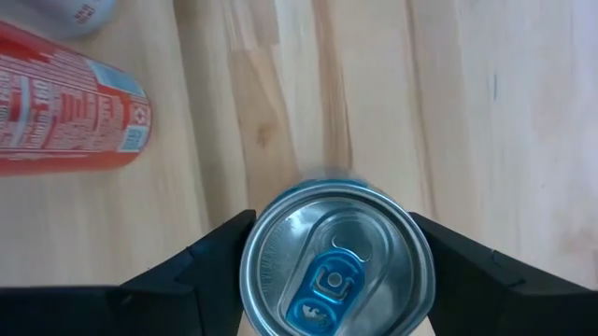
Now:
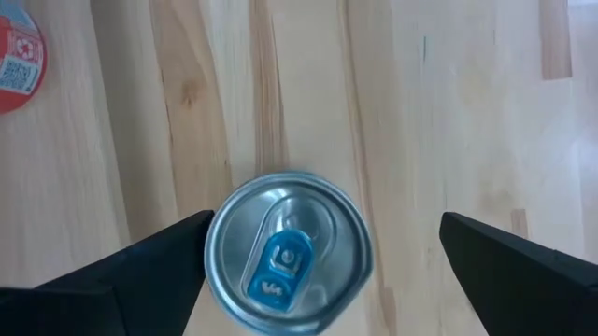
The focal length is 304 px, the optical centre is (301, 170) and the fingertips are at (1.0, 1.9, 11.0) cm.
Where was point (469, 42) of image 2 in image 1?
[545, 77]
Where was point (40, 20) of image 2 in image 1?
[146, 87]
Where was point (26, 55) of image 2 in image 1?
[140, 121]
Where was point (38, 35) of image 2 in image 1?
[147, 100]
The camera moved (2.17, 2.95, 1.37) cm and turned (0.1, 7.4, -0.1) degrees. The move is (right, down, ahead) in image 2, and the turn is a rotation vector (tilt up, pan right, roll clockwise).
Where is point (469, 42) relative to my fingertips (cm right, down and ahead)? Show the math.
In image 1: (545, 77)
Lens distortion: small
Corrected for the turn = (545, 77) rotated by (-0.1, -7.4, 0.1) degrees = (486, 86)
Disparity in y = 86 - 42 = 44 px
Pixels from centre = 86 - 170 = -84 px
Depth = (focal length * move down - pixels from centre * move ahead) / disparity = (304 * 2.95 - (-84) * 1.37) / 44 = (896.8 - (-115.08)) / 44 = 1011.88 / 44 = 23.0 cm
Right of the camera ≈ 12.9 cm
Down from the camera ≈ -9.9 cm
Offset = (right, down, depth) - fingertips = (12.9, -9.9, 23.0) - (1.0, 1.9, 11.0) = (11.9, -11.8, 12.0) cm
Between the fingers? no
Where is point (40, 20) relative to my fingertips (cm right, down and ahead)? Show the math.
In image 1: (146, 87)
Lens distortion: small
Corrected for the turn = (146, 87) rotated by (-0.1, -7.4, 0.1) degrees = (93, 81)
Disparity in y = 81 - 20 = 61 px
Pixels from centre = 81 - 170 = -89 px
Depth = (focal length * move down - pixels from centre * move ahead) / disparity = (304 * 2.95 - (-89) * 1.37) / 61 = (896.8 - (-121.93)) / 61 = 1018.73 / 61 = 16.7 cm
Right of the camera ≈ -14.5 cm
Down from the camera ≈ -8.4 cm
Offset = (right, down, depth) - fingertips = (-14.5, -8.4, 16.7) - (1.0, 1.9, 11.0) = (-15.5, -10.3, 5.7) cm
Between the fingers? no
